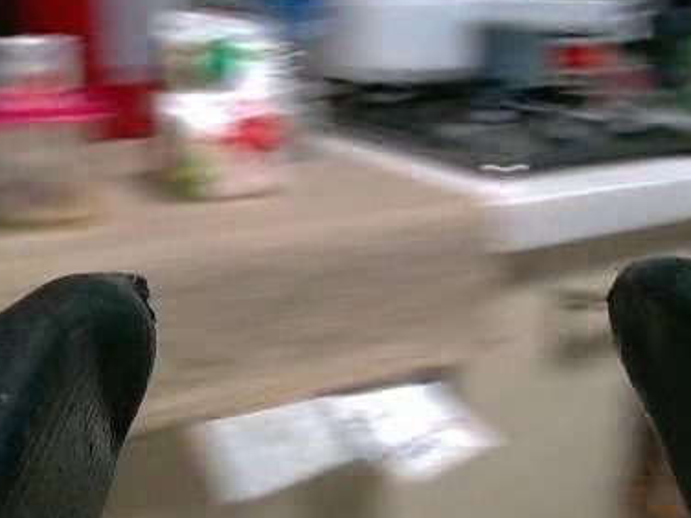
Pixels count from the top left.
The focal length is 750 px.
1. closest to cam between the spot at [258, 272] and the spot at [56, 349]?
The spot at [56, 349]
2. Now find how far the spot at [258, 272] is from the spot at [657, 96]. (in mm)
~705 millimetres
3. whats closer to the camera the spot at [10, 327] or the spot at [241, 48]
The spot at [10, 327]
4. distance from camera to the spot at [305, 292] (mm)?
~402 millimetres
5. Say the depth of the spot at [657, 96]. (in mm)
~908 millimetres
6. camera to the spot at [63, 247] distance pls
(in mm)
~360 millimetres
